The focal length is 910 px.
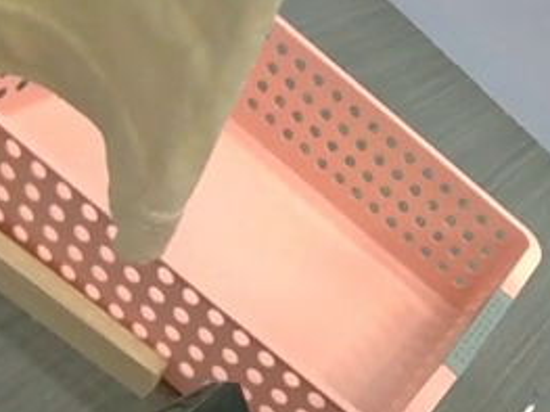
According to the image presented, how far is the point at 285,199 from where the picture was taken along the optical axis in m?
0.61

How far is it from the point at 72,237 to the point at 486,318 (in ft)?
0.69

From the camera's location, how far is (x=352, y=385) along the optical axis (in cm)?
52.3

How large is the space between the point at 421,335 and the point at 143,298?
198 mm

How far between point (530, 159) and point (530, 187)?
0.04 m

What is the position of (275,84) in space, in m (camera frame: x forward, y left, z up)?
(0.609, -0.003, 0.077)

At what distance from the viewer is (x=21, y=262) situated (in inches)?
18.62

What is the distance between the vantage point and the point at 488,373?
1.886 feet

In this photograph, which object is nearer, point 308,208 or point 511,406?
point 511,406

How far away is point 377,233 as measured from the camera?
0.61 meters

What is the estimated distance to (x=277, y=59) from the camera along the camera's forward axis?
1.976ft

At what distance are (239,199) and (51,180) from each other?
0.17m

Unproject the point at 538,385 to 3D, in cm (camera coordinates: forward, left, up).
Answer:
(58.6, -17.5, -12.1)

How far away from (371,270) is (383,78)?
22.3cm

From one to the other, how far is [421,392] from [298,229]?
0.19m

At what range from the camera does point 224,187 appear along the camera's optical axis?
0.59m

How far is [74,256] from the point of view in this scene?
462mm

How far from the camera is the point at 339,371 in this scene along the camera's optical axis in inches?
20.79

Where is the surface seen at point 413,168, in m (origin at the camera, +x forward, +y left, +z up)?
(0.576, -0.087, 0.024)
